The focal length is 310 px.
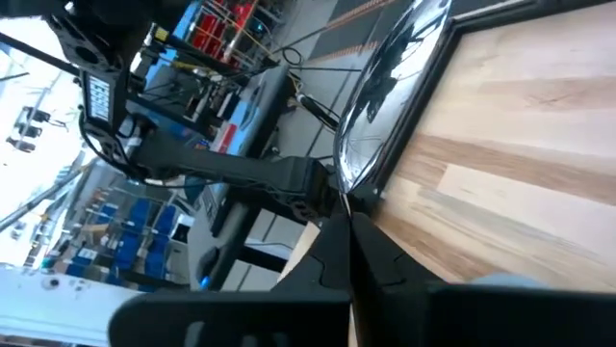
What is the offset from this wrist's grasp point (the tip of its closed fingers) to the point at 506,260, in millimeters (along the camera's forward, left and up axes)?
(220, -197, -72)

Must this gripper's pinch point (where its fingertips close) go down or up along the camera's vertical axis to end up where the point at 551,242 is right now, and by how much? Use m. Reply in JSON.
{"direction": "down", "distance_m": 0.047}

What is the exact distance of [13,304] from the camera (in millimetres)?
3232

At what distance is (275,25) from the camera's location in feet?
16.27

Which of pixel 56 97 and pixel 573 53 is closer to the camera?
pixel 573 53

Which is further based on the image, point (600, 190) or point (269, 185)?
point (269, 185)

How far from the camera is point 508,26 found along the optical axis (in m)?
0.46

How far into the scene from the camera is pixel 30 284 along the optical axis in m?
3.42

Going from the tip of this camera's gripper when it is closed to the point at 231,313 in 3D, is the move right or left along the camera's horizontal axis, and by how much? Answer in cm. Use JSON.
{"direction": "left", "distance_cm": 1.9}

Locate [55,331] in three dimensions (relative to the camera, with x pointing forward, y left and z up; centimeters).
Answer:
(323.6, 268.4, -162.9)

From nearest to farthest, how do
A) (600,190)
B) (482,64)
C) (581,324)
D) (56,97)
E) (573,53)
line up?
(581,324), (600,190), (573,53), (482,64), (56,97)

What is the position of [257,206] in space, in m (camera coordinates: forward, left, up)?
(0.959, 0.167, -0.097)

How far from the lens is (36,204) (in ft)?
12.59

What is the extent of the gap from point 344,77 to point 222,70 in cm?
170.9

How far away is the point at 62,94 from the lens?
3913 millimetres

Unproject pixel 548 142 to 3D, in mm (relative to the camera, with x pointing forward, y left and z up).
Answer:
(345, -263, 37)

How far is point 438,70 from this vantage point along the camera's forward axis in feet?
1.77

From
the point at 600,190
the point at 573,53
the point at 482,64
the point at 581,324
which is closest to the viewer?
the point at 581,324

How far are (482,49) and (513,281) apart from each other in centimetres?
35.1

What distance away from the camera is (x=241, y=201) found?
0.98 metres

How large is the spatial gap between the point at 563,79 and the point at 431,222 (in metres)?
0.23

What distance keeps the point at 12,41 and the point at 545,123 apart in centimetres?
86.7

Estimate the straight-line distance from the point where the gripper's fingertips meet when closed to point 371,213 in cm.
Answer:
44.4

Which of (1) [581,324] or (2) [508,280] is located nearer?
(1) [581,324]

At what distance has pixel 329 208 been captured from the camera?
0.52 m

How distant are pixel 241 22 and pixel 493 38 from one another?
4708 millimetres

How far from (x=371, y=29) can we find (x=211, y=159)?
2.58 meters
